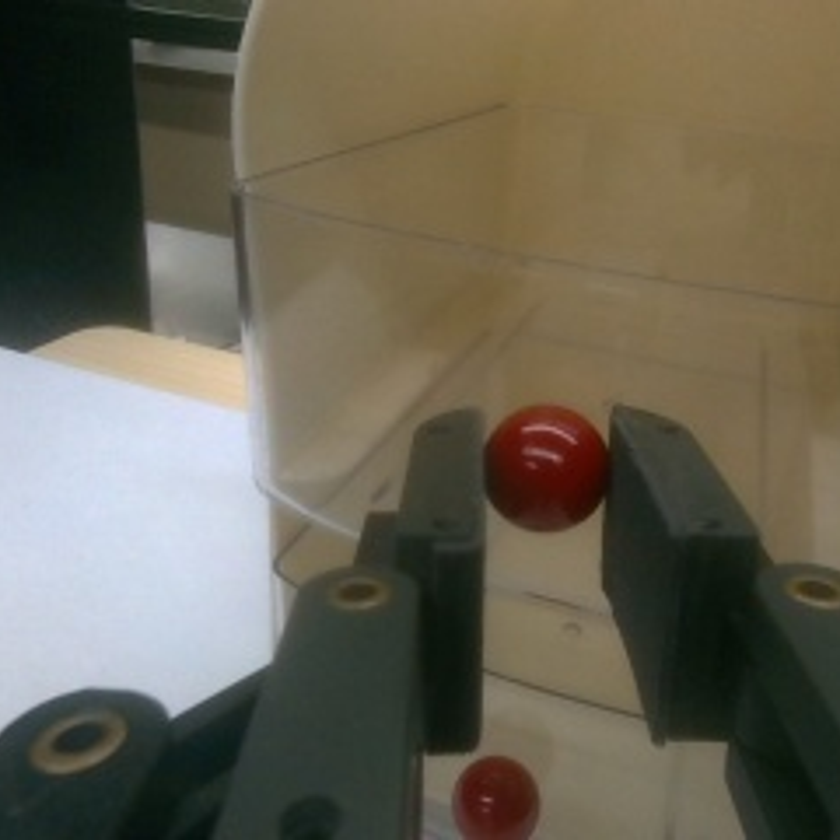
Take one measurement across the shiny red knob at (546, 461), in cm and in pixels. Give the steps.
Actual size ≈ 1.8 cm
Endpoints: (546, 404), (546, 530)
Apparent size = 530 - 404 = 126 px
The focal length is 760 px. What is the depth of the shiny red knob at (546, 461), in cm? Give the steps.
Depth = focal length · actual size / apparent size = 760 · 1.8 / 126 = 10.9 cm
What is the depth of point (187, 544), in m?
0.293
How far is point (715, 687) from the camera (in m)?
0.077
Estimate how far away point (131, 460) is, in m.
0.339
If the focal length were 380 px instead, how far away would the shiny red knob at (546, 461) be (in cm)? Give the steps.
Depth = focal length · actual size / apparent size = 380 · 1.8 / 126 = 5.4 cm
